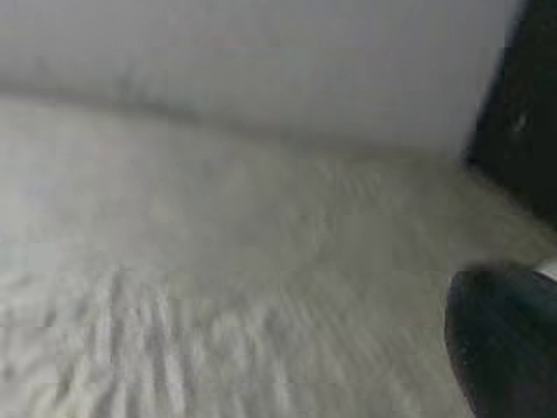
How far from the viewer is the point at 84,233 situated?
962mm

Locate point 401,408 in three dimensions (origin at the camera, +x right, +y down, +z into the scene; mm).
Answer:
(135, 222, 809)

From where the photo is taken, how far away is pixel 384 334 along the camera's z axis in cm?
94.4

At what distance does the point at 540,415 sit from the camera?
82mm

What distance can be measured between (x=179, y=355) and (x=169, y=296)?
11.8 cm

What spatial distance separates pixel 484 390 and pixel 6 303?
753mm

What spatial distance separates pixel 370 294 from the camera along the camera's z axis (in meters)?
1.037

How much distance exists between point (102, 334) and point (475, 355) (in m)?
0.712

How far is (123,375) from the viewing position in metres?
0.713

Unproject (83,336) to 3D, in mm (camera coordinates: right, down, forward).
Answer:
(-212, 139, 751)

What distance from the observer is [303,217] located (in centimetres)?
122.8

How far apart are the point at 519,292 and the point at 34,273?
2.670ft

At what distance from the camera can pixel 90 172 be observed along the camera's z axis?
1.154 meters

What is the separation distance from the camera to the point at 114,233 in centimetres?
98.5

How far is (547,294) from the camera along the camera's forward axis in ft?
0.294

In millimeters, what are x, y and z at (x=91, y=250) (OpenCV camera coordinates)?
(-247, 56, 922)
